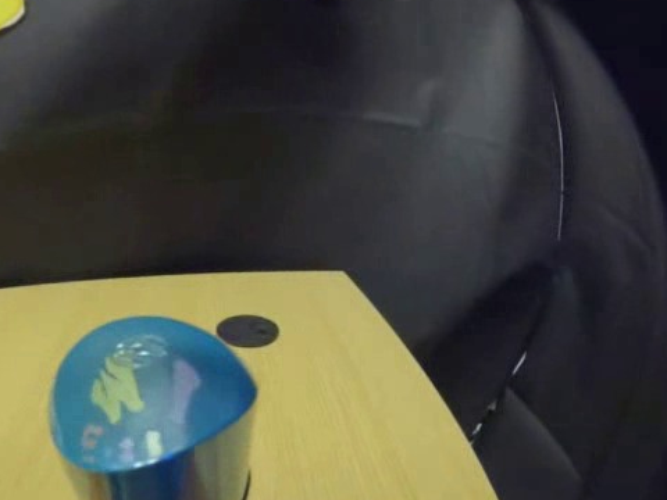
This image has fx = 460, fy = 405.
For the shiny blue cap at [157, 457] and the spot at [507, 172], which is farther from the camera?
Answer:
The spot at [507, 172]
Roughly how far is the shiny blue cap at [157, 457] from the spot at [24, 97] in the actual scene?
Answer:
49.5 cm
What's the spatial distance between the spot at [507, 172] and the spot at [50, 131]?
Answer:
53.9 cm
